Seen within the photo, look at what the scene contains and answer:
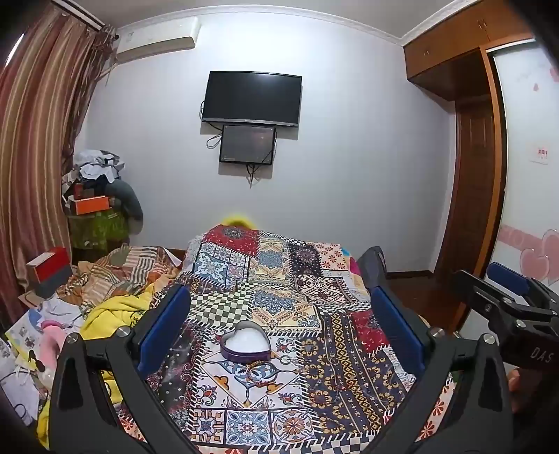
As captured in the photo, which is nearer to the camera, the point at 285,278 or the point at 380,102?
the point at 285,278

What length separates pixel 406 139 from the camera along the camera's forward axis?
5.336ft

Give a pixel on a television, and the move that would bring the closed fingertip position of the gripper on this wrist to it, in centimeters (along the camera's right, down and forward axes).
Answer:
(252, 100), offset (-21.1, -96.1, 126.2)

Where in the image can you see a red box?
(49, 269)

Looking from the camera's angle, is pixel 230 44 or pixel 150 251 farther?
pixel 230 44

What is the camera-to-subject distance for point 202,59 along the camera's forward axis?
1.312 metres

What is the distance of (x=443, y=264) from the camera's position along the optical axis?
1771 mm

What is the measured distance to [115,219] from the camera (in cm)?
132.7

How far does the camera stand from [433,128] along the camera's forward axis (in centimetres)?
161.6

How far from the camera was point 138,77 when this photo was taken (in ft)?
4.170

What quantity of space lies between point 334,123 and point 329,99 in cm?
21.7

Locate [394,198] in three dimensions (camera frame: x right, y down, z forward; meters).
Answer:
(1.041, -0.244, 1.756)

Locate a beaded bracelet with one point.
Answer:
(256, 364)

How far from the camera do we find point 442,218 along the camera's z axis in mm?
1847

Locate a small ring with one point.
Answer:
[285,360]

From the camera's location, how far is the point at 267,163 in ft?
5.025

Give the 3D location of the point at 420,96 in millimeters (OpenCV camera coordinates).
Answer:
(1410, -1298, 1528)

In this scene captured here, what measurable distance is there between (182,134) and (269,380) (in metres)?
1.708

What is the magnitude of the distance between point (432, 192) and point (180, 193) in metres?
2.369

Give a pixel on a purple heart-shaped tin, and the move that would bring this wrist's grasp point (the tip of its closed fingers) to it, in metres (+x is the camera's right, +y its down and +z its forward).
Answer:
(245,344), offset (-0.069, 0.205, 0.248)

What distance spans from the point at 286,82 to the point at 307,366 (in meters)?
1.706

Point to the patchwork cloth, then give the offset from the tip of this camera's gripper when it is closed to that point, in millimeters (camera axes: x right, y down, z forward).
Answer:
(280, 279), offset (-2, 180, 690)
